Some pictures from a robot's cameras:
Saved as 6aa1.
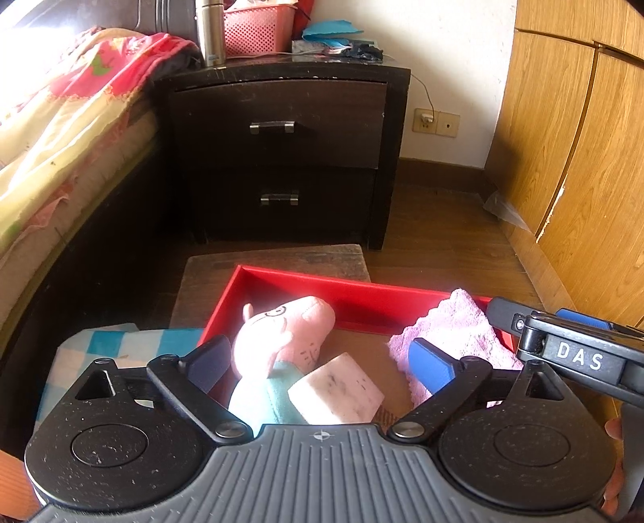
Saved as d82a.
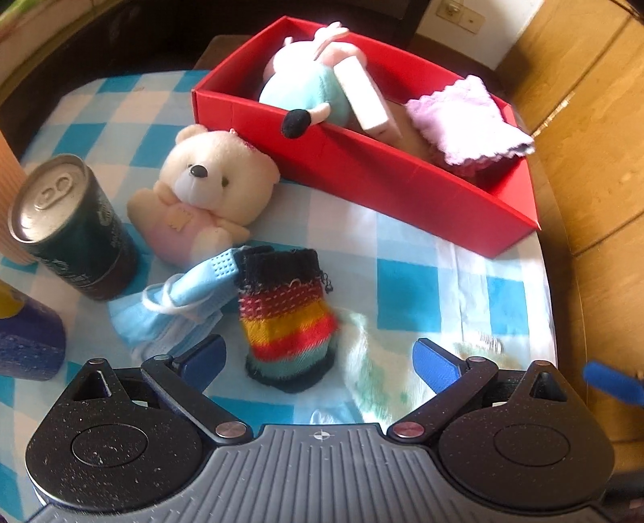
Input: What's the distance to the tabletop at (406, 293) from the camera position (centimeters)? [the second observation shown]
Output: 22.3 centimetres or so.
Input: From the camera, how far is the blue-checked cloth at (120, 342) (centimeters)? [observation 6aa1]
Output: I'd say 30.2 centimetres.
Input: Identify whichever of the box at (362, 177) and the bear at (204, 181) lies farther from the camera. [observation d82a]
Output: The box, I'd say.
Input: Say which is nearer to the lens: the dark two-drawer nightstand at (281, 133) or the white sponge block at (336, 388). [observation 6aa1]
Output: The white sponge block, it seems.
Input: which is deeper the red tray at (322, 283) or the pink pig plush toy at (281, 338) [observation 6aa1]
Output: The farther one is the red tray.
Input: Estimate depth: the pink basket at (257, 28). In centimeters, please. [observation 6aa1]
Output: Approximately 54.1 centimetres.
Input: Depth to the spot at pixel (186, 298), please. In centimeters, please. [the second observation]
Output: I'd say 13.2 centimetres.
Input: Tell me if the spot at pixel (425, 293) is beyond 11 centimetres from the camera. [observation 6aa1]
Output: Yes
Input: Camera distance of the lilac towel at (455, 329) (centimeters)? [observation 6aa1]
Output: Depth: 25.8 centimetres.
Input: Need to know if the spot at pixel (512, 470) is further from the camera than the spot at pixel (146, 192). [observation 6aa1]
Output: No
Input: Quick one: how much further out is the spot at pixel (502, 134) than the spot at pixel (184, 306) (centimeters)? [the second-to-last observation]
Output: 45.4 centimetres, approximately.
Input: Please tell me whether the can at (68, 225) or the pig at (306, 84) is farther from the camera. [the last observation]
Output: The pig lies farther out.
